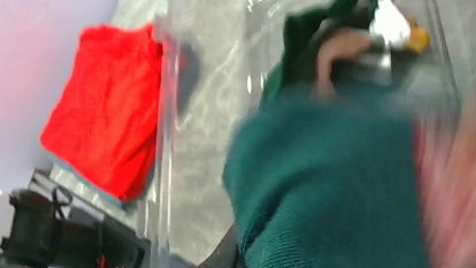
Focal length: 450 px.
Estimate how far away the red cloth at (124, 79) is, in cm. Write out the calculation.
Physical size ≈ 21.8 cm
Edges: (86, 177), (146, 25)
Apparent size = √((146 − 86)² + (177 − 25)²) = 163 px
Distance = focal length × physical size / apparent size = 450 × 21.8 / 163 = 60.2 cm
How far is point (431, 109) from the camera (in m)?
0.362
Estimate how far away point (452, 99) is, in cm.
35.3
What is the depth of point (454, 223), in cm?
30.2
